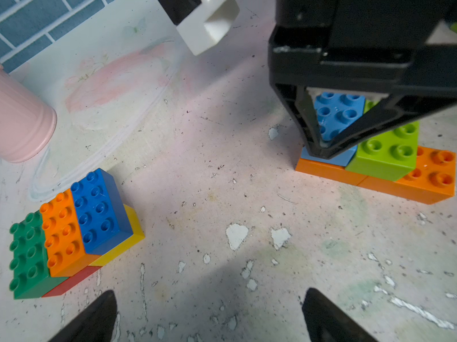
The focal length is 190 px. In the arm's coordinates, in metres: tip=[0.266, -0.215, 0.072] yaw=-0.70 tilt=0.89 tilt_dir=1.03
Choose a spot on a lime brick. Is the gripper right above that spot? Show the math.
Lime brick: pixel (384, 154)
Spot straight below the gripper: (226, 283)
Error right in the image ≈ 0.109 m
Error up in the image ≈ 0.071 m
Image right, in the arm's axes = (cos(yaw), sin(yaw)) = (cos(-0.70), sin(-0.70)) = (0.765, -0.644)
Image up, in the arm's axes = (-sin(yaw), cos(yaw)) = (0.644, 0.765)
Move = error right · image right + error up · image up = 0.109 · (0.765, -0.644) + 0.071 · (0.644, 0.765) = (0.129, -0.016) m
Target = tip + move = (0.266, -0.215) + (0.129, -0.016) = (0.395, -0.231) m
Distance to move = √(0.129² + (-0.016)²) = 0.130 m
Lined up (within 0.02 m)? 0.130 ≥ 0.02, so no
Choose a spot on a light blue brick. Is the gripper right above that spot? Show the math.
Light blue brick: pixel (337, 112)
Spot straight below the gripper: (226, 283)
Error right in the image ≈ 0.087 m
Error up in the image ≈ 0.101 m
Image right, in the arm's axes = (cos(yaw), sin(yaw)) = (cos(-0.70), sin(-0.70)) = (0.765, -0.644)
Image up, in the arm's axes = (-sin(yaw), cos(yaw)) = (0.644, 0.765)
Move = error right · image right + error up · image up = 0.087 · (0.765, -0.644) + 0.101 · (0.644, 0.765) = (0.132, 0.021) m
Target = tip + move = (0.266, -0.215) + (0.132, 0.021) = (0.398, -0.194) m
Distance to move = √(0.132² + 0.021²) = 0.134 m
Lined up (within 0.02 m)? 0.134 ≥ 0.02, so no
